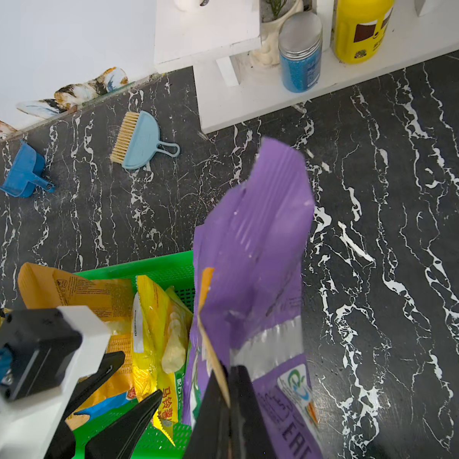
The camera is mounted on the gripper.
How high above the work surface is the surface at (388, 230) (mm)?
0

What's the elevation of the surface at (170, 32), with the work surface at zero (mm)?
163

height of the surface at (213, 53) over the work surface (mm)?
158

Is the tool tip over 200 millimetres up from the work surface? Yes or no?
yes

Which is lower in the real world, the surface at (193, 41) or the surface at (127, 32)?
surface at (127, 32)

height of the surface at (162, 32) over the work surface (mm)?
163

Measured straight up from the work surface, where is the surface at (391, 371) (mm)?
0

